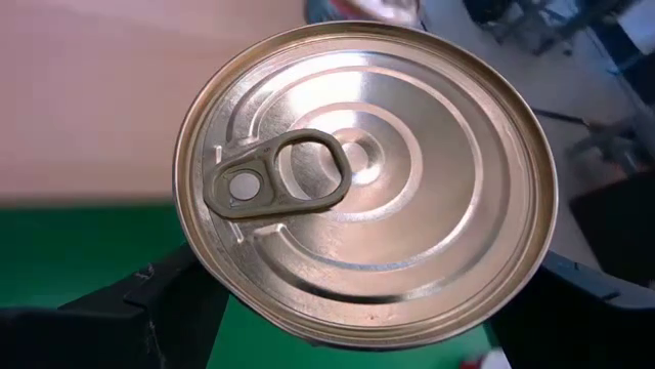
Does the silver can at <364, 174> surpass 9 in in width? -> No
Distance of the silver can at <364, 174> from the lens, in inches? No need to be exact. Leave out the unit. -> 3
